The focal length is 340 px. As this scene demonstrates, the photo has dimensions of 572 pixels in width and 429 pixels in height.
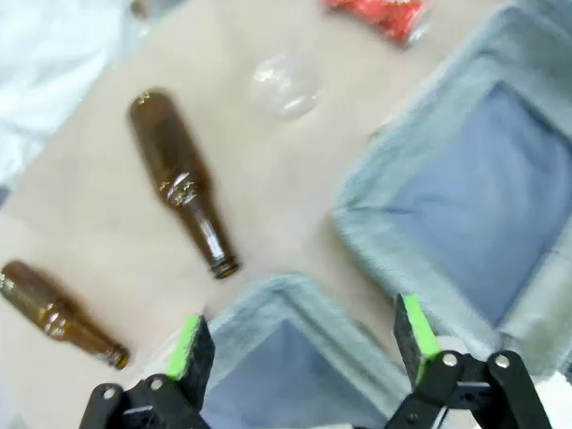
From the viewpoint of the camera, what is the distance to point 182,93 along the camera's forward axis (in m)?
0.37

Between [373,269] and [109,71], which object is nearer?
[373,269]

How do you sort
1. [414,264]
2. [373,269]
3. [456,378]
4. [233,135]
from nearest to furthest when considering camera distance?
[456,378] → [373,269] → [414,264] → [233,135]

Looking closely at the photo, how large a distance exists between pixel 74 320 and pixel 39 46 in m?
0.39

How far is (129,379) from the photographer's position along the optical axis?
307 mm

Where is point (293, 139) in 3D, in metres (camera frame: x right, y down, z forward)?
(0.007, -0.076, 0.338)

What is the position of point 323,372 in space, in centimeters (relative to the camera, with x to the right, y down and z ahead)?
(3.5, 14.5, 28.8)

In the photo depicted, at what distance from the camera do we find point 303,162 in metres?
0.33

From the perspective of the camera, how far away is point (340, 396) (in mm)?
282

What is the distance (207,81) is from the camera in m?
0.36

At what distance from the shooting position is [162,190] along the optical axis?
11.74 inches

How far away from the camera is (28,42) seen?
0.34m

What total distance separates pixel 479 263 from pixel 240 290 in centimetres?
23.3

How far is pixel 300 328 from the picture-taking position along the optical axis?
295mm

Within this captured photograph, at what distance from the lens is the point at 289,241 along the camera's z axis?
1.045ft

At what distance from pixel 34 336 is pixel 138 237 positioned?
0.21 meters

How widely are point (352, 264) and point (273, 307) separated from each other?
0.272 ft

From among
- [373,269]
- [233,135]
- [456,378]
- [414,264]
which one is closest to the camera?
[456,378]

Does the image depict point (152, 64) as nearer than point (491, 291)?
No

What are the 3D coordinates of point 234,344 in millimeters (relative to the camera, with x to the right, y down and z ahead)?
(-48, 121, 297)

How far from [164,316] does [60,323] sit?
0.379 ft

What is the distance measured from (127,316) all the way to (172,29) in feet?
1.19
